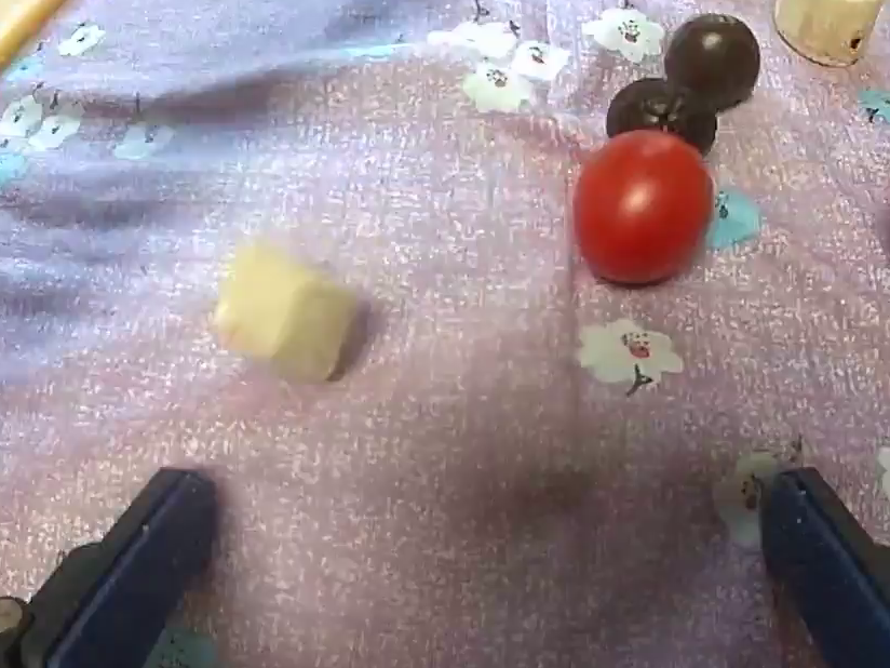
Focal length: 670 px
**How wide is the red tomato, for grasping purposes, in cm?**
2.8

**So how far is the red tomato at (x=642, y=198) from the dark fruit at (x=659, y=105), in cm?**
3.4

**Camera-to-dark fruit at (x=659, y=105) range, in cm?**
14.4

